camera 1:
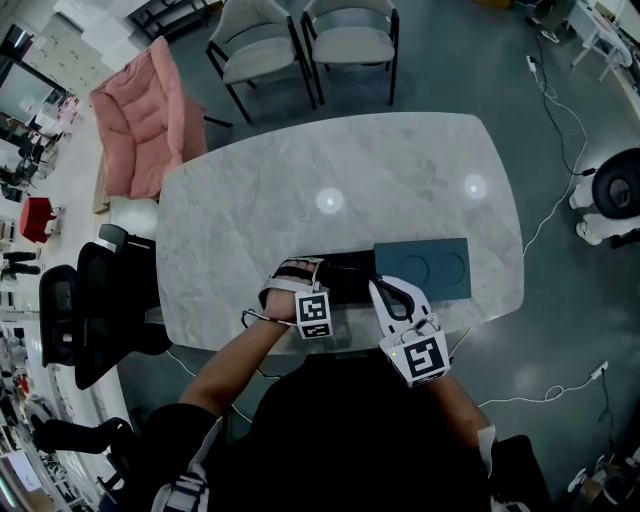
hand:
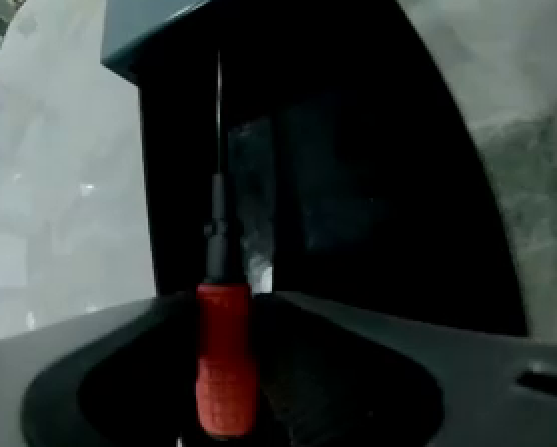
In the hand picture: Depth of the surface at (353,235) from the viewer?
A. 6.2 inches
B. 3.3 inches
A. 6.2 inches
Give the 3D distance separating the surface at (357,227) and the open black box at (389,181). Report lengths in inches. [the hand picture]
1.1 inches
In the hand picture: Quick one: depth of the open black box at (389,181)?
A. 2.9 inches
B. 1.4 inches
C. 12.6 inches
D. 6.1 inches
D. 6.1 inches
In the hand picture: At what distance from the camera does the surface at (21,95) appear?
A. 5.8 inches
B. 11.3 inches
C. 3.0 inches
B. 11.3 inches
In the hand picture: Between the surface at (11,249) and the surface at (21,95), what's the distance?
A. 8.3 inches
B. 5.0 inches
A. 8.3 inches
